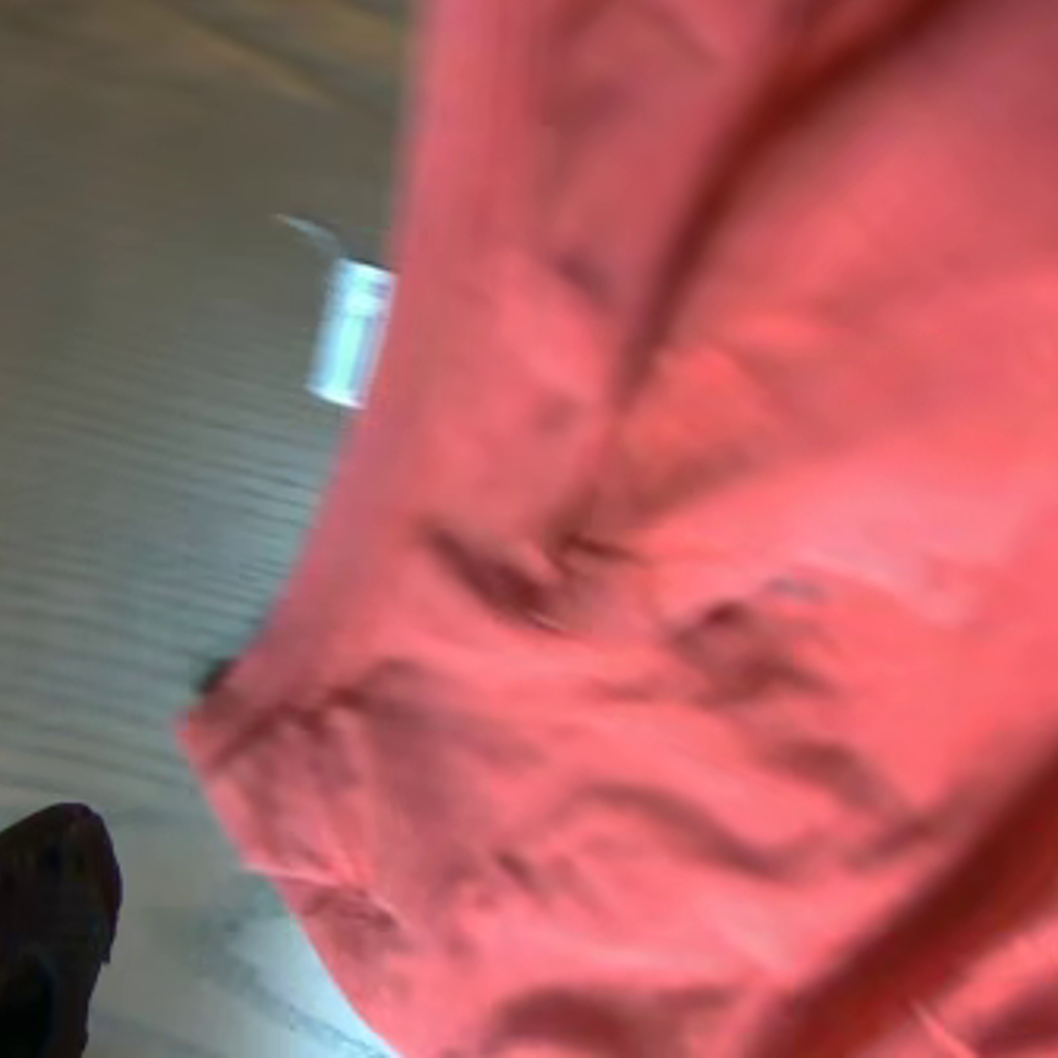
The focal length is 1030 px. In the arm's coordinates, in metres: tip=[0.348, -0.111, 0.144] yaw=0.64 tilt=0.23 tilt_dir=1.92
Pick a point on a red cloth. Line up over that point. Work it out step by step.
Red cloth: pixel (974, 461)
Going straight down, the gripper lands at: (554, 483)
Error right in the picture ~ 0.101 m
Error up in the picture ~ 0.006 m
Picture right, in the arm's axes = (cos(yaw), sin(yaw)) = (cos(0.64), sin(0.64)) = (0.802, 0.597)
Picture up, in the arm's axes = (-sin(yaw), cos(yaw)) = (-0.597, 0.802)
Move = error right * picture right + error up * picture up = 0.101 * (0.802, 0.597) + 0.006 * (-0.597, 0.802) = (0.077, 0.065) m
Goal = tip + move = (0.348, -0.111) + (0.077, 0.065) = (0.425, -0.046) m
Length of the move = sqrt(0.077**2 + 0.065**2) = 0.101 m
Lined up to begin with (within 0.02 m)? 0.101 >= 0.02, so no
